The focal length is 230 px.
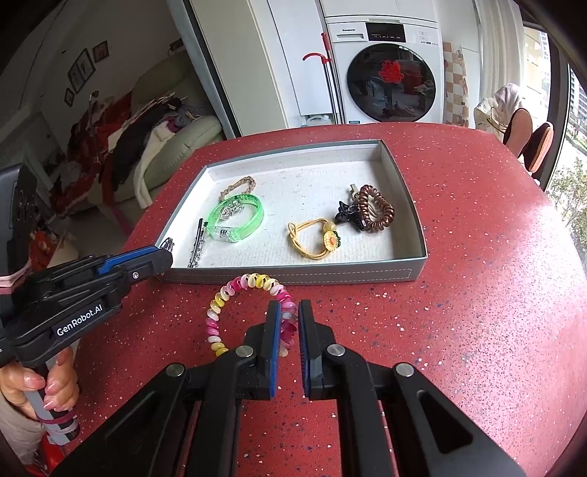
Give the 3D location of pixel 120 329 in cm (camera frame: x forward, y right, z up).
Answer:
(22.6, -22.0, -10.4)

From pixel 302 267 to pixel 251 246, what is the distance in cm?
8.9

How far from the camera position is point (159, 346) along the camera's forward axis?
0.199m

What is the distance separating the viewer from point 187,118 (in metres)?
0.963

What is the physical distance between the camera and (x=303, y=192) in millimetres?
286

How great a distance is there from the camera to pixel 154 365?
0.186 metres

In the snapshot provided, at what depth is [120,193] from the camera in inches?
38.18

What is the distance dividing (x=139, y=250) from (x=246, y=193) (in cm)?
17.7

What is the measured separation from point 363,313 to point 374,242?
75 millimetres

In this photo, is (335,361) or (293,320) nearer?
(335,361)

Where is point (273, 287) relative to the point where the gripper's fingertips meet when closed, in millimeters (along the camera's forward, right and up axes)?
(6, -9, 15)

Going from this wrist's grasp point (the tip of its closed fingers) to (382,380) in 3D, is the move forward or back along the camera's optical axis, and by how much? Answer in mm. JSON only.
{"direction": "back", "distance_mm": 67}

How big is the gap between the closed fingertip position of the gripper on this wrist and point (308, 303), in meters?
0.024

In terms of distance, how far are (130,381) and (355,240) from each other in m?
0.297

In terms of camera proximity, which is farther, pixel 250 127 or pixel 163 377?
pixel 250 127

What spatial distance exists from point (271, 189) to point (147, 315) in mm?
233

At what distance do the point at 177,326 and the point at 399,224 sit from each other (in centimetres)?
25.8

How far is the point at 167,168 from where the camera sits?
2.862 ft

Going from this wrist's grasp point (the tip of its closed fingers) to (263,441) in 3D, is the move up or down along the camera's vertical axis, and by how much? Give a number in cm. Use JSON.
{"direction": "down", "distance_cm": 11.1}

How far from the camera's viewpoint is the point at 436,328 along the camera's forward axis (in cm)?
14.9

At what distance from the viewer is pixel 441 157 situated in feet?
0.916

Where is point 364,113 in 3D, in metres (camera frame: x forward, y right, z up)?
(1.039, 0.434, 0.766)

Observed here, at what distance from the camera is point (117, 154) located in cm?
83.8

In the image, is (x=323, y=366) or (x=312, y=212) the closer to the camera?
(x=323, y=366)

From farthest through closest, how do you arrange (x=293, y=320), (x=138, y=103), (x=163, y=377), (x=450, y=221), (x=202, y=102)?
(x=138, y=103) > (x=202, y=102) > (x=450, y=221) > (x=293, y=320) > (x=163, y=377)

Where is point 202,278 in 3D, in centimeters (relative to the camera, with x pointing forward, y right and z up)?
(22.1, -8.7, -2.8)

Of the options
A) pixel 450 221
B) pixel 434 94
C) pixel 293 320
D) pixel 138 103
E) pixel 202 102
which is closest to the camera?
pixel 293 320
